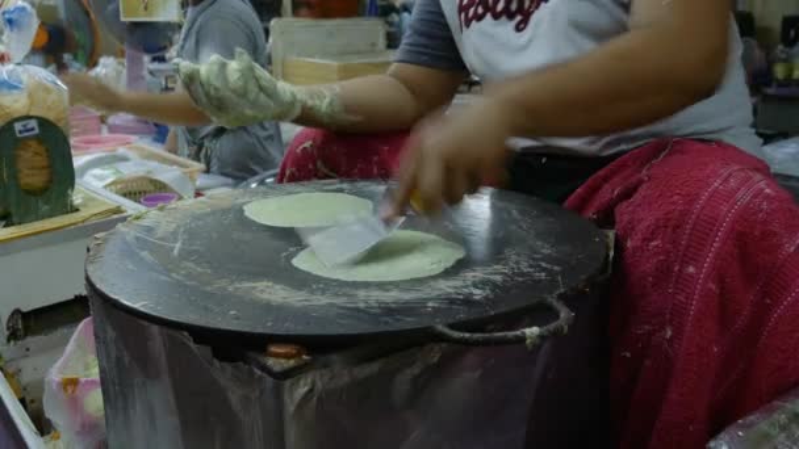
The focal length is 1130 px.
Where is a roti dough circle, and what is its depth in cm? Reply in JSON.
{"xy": [390, 260], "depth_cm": 122.3}
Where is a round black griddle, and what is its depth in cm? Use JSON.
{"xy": [312, 307], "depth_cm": 109.7}
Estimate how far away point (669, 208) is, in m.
1.18
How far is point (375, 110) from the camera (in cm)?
158.2
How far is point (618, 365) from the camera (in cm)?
123.7
